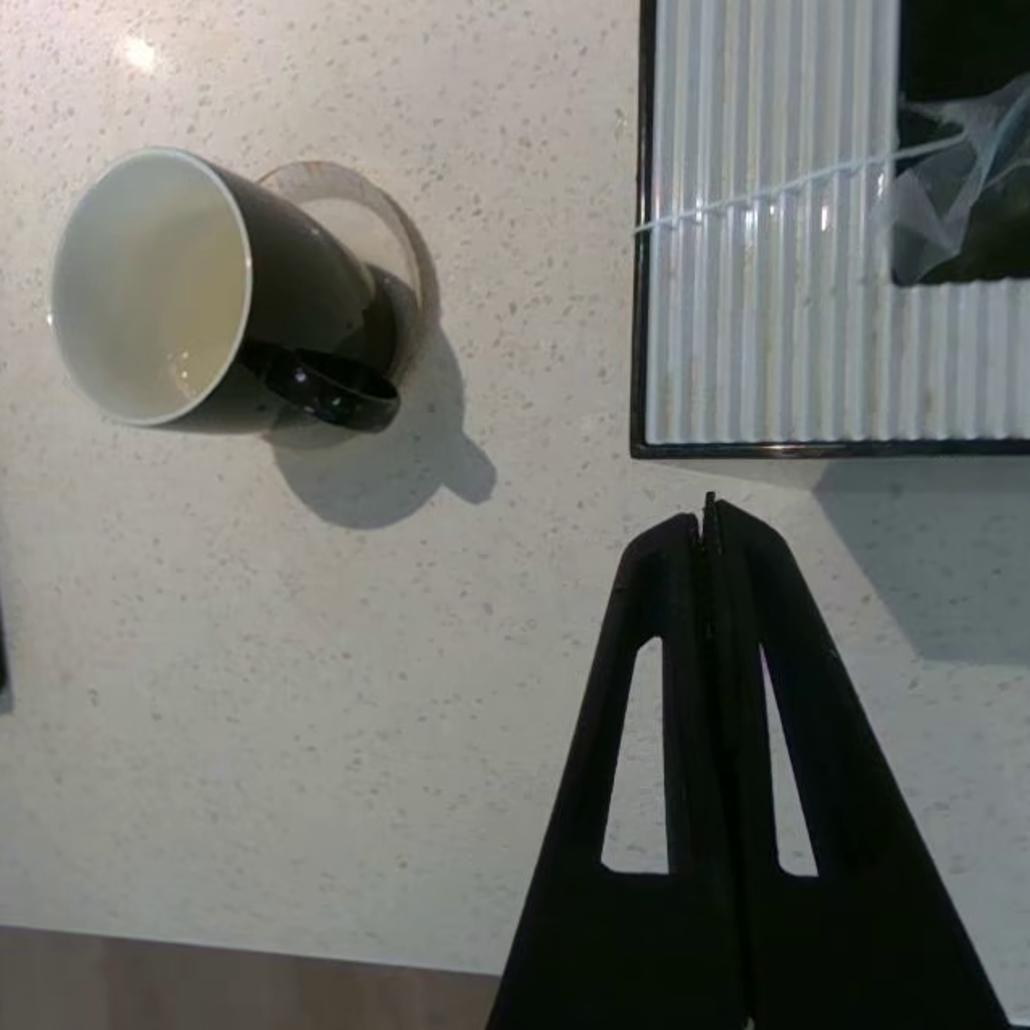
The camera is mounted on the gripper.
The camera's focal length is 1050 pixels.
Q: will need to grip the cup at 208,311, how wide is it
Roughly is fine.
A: 11cm
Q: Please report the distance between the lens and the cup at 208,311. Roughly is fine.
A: 37cm
